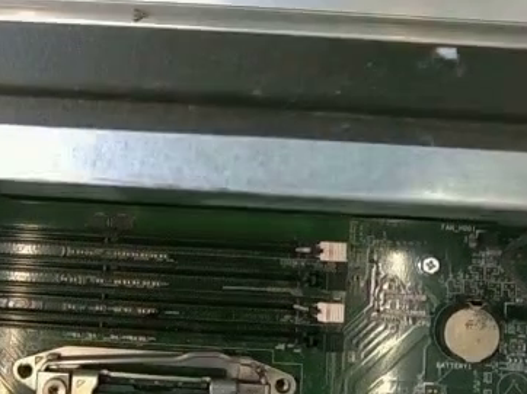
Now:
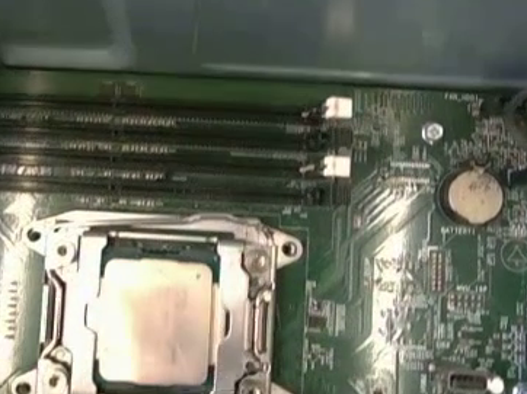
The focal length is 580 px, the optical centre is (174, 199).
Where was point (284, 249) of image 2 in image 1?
[277, 385]
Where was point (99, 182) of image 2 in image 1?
[91, 316]
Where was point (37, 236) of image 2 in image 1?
[28, 371]
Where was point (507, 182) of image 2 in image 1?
[504, 315]
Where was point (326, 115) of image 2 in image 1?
[321, 257]
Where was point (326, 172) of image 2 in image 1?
[320, 316]
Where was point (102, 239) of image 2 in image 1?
[94, 377]
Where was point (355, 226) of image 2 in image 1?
[350, 361]
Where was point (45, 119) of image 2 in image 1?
[36, 253]
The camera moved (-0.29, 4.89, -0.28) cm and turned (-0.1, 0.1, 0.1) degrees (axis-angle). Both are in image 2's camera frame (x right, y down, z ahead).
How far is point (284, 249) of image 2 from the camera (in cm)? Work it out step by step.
Match in image 1: (277, 385)
Lens distortion: small
Without the rotation = (277, 385) rotated by (0.1, -0.1, -0.1) degrees = (276, 384)
Disparity in y = 384 - 249 = 135 px
Pixels from centre = 384 - 199 = 185 px
Depth = (focal length · move down - pixels from centre · move ahead) / disparity = (580 · 4.89 - 185 · (-0.28)) / 135 = (2836.2 - (-51.8)) / 135 = 2888 / 135 = 21.4 cm
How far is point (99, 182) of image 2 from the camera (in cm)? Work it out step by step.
Match in image 1: (91, 316)
Lens distortion: small
Without the rotation = (91, 316) rotated by (0.1, -0.1, -0.1) degrees = (90, 315)
Disparity in y = 315 - 182 = 133 px
Pixels from centre = 315 - 199 = 116 px
Depth = (focal length · move down - pixels from centre · move ahead) / disparity = (580 · 4.89 - 116 · (-0.28)) / 133 = (2836.2 - (-32.48)) / 133 = 2868.68 / 133 = 21.6 cm
